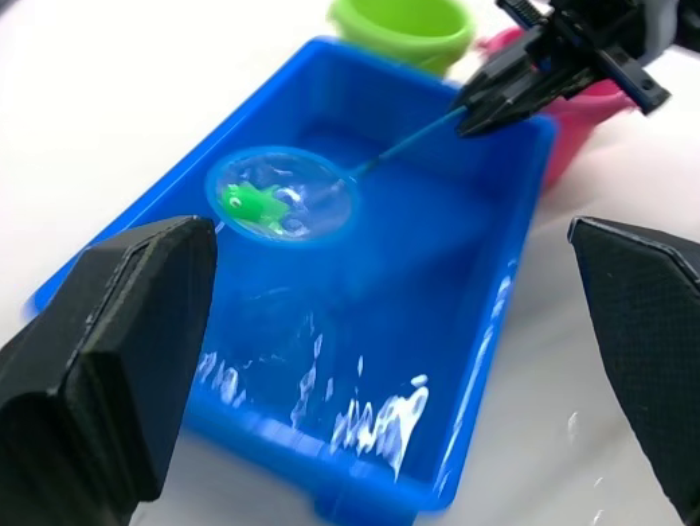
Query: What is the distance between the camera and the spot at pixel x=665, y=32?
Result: 27.3 cm
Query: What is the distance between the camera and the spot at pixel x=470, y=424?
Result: 20.9 cm
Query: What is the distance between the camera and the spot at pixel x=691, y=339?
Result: 6.5 cm
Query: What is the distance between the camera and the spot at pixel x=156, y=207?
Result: 25.7 cm
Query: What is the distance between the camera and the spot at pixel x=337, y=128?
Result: 41.5 cm
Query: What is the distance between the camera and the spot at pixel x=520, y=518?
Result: 24.9 cm
